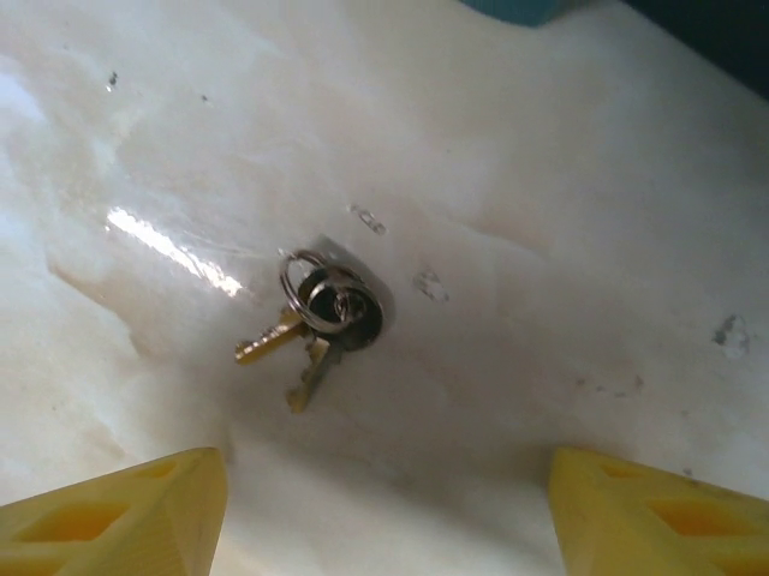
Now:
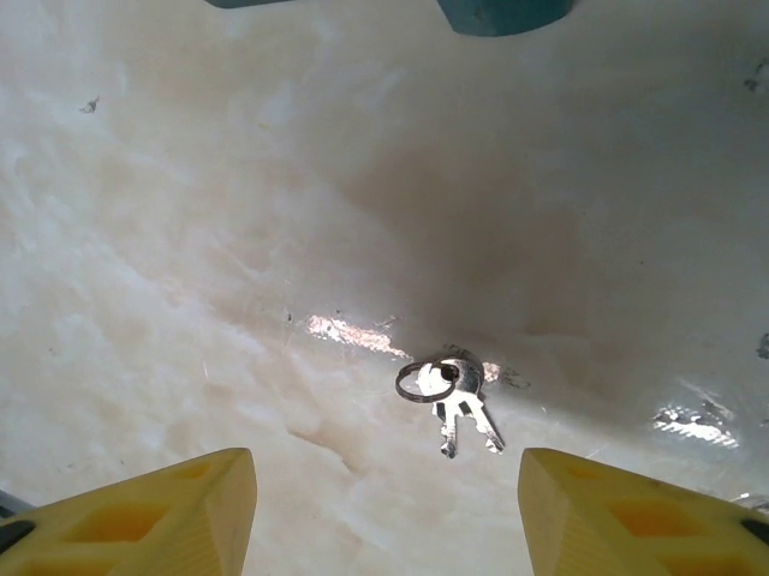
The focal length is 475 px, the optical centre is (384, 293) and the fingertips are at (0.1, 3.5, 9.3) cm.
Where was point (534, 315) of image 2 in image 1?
[491, 205]
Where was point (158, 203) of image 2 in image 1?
out of view
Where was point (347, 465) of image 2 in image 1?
[136, 343]
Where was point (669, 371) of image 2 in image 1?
[620, 330]
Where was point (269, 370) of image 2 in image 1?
[46, 157]
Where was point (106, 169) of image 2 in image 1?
out of view
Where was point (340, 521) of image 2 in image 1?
[98, 422]
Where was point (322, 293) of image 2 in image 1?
[187, 57]
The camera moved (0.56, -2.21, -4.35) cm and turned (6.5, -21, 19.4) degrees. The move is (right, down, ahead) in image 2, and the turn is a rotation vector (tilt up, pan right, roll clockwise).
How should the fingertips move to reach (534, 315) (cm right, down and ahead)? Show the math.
Match in image 1: (491, 205)
Lens distortion: small
Without the rotation = (491, 205) rotated by (-6.5, 21, -19.4) degrees = (658, 184)
Shift in y = 184 − 315 = -131 px
Pixels from centre = 184 − 293 = -109 px
Depth = (focal length × move down − pixels from centre × move ahead) / shift = (475 × (-2.21) − (-109) × (-4.35)) / (-131) = (-1049.75 − 474.15) / (-131) = -1523.9 / (-131) = 11.6 cm
Right of the camera = (x − centre x) × depth / focal length = (534 − 384) × 11.6 / 475 = 3.7 cm
Down from the camera = (y − centre y) × depth / focal length = (315 − 293) × 11.6 / 475 = 0.5 cm
Offset = (right, down, depth) − fingertips = (3.7, 0.5, 11.6) − (0.1, 3.5, 9.3) = (3.6, -3.0, 2.3) cm
Is that point where the fingertips would close? no
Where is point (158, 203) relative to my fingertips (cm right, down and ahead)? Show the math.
Match in image 1: out of view, so can't triangulate
Depth ≈ 14.9 cm
Right of the camera = (x − centre x) × depth / focal length = (158 − 384) × 14.9 / 475 = -7.1 cm
Down from the camera = (y − centre y) × depth / focal length = (203 − 293) × 14.9 / 475 = -2.8 cm
Offset = (right, down, depth) − fingertips = (-7.1, -2.8, 14.9) − (0.1, 3.5, 9.3) = (-7.2, -6.3, 5.6) cm
Is that point where the fingertips would close? no
